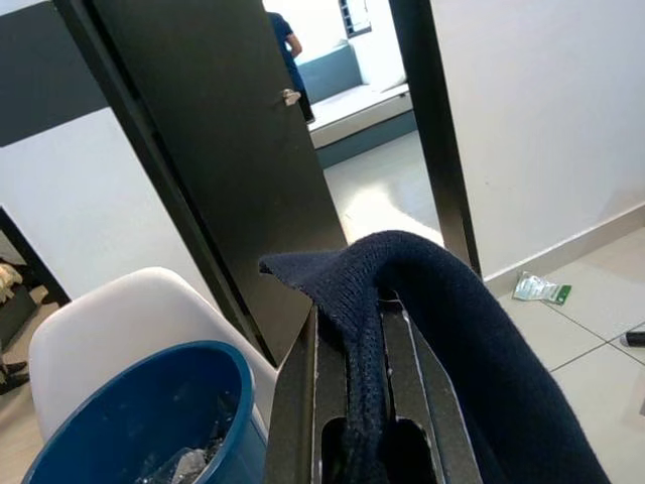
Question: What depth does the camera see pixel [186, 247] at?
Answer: Maybe 43.0 in.

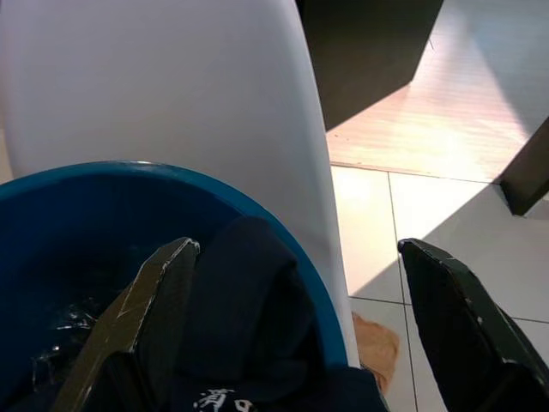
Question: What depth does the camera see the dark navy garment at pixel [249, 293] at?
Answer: Maybe 7.0 in.

